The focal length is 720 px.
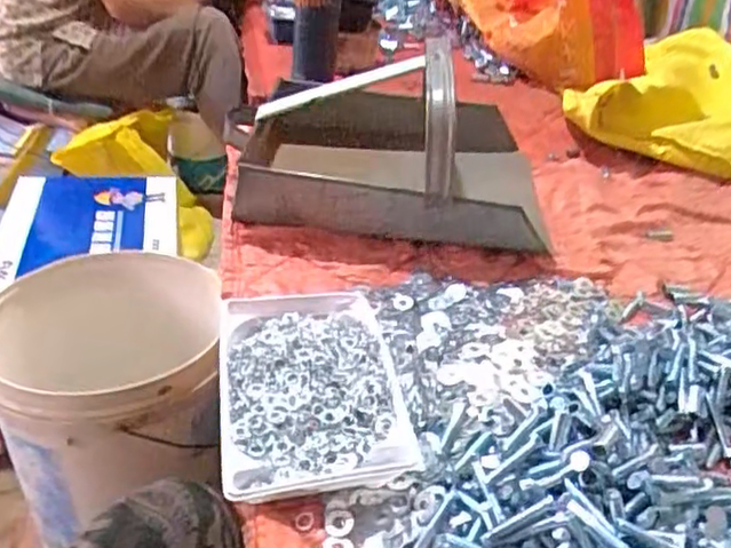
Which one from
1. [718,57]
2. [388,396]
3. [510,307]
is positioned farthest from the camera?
[718,57]

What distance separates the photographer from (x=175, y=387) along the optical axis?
801 millimetres

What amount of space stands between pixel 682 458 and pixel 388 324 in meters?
0.292

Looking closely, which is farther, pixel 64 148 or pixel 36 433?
pixel 64 148

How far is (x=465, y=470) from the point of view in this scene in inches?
22.04

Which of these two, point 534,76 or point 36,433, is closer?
point 36,433

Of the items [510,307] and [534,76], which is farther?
[534,76]

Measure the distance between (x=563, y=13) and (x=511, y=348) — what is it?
28.75 inches

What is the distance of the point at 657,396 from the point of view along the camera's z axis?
0.635m

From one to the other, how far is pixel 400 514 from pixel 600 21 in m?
0.997

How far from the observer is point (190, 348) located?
91.3 centimetres

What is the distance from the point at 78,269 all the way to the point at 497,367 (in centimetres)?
56.6

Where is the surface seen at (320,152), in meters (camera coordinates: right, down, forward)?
(-0.063, -0.172, 1.016)

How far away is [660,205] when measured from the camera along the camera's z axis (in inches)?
36.97

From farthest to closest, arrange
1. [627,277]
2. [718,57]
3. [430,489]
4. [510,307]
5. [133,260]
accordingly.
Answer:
1. [718,57]
2. [133,260]
3. [627,277]
4. [510,307]
5. [430,489]

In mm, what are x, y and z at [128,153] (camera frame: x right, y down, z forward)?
(-449, -228, 1365)

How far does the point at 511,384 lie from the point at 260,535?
0.813 feet

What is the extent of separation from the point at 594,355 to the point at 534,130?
0.581m

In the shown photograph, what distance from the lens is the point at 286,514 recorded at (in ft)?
1.793

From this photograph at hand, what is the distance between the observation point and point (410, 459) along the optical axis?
1.833ft

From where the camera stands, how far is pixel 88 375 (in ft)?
2.946

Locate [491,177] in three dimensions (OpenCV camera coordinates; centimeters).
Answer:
(17.8, -13.6, 101.0)

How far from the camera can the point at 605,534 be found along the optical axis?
1.553 feet
